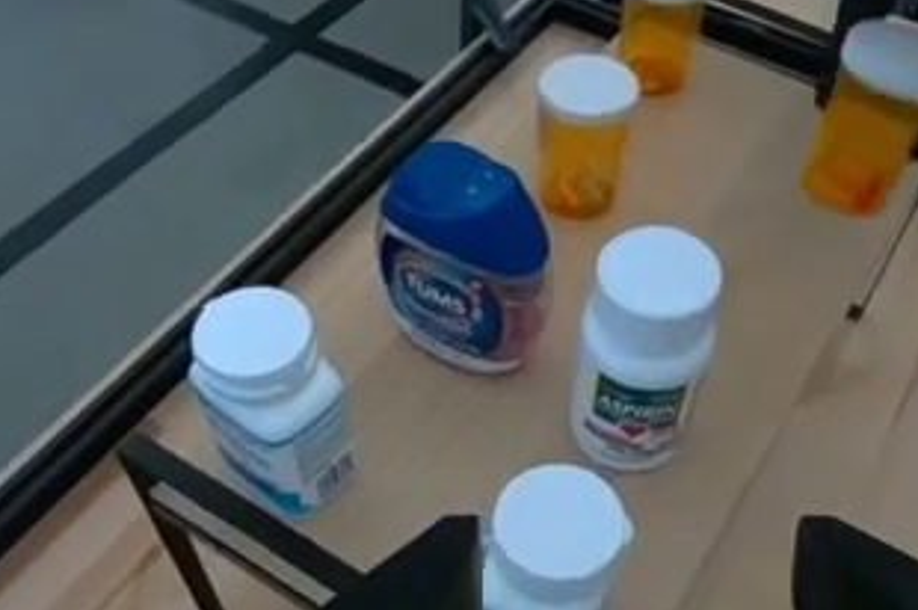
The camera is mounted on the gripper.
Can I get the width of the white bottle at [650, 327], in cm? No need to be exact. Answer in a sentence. Measured across, the white bottle at [650, 327] comes to 5 cm.
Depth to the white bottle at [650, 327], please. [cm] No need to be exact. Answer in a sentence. Looking through the camera, the white bottle at [650, 327] is about 32 cm away.
